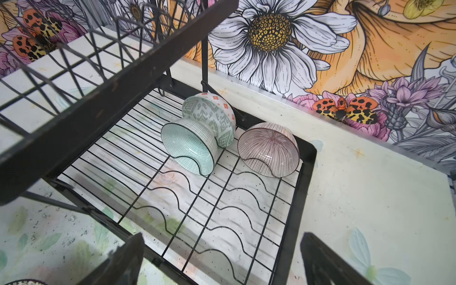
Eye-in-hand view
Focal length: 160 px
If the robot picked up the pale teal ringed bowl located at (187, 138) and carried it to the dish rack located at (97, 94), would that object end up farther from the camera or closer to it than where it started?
closer

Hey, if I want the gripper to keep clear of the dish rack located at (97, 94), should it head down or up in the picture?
down

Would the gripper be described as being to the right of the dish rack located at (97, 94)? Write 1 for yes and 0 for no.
1

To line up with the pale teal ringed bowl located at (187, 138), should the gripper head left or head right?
left

